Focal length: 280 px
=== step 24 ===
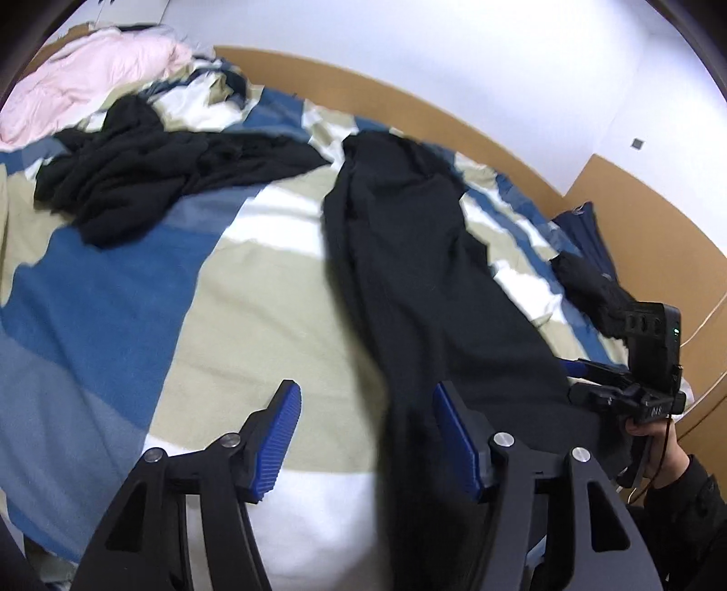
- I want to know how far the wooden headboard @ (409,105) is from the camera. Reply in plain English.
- About 87.7 cm.
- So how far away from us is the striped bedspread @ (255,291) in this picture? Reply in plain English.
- 17.2 cm.
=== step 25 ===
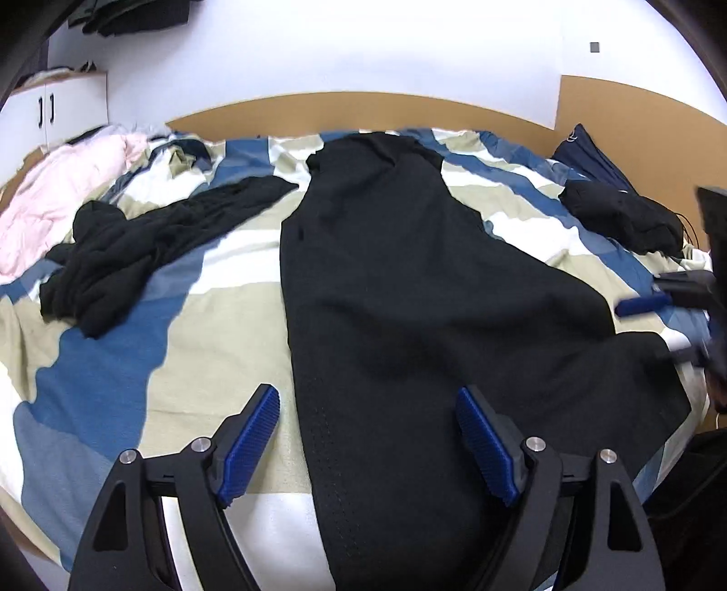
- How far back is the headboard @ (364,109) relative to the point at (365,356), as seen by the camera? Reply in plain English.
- Depth difference is 75.3 cm.
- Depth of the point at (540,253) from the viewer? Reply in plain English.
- Somewhere near 28.8 cm.
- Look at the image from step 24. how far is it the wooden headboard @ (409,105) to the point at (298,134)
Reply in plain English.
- 71.3 cm or so.
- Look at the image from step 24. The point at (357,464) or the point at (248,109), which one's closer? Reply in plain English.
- The point at (357,464), it seems.
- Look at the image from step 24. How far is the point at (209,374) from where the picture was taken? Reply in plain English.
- Roughly 12.0 cm from the viewpoint.
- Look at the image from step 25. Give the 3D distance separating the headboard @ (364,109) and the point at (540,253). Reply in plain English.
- Approximately 96.5 cm.
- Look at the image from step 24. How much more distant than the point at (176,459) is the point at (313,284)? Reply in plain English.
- Roughly 13.8 cm.
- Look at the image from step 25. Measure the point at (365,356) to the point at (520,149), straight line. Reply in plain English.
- That's roughly 107.1 cm.
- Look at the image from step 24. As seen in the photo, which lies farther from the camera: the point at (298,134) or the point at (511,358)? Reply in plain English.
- The point at (298,134), it's more distant.
